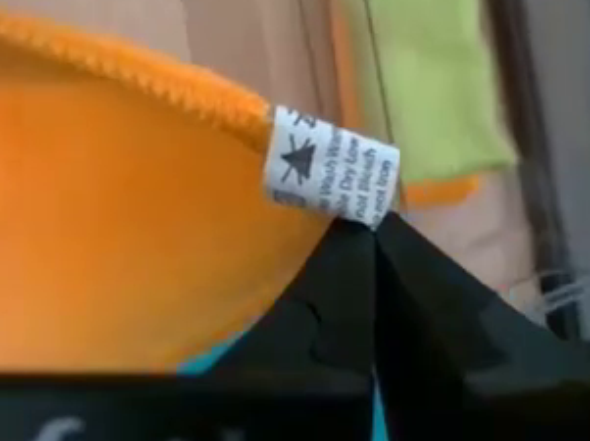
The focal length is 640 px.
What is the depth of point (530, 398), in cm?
4.4
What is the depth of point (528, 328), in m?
0.065
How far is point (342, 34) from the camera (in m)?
0.405
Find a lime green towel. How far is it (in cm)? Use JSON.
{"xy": [438, 73], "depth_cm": 38.5}
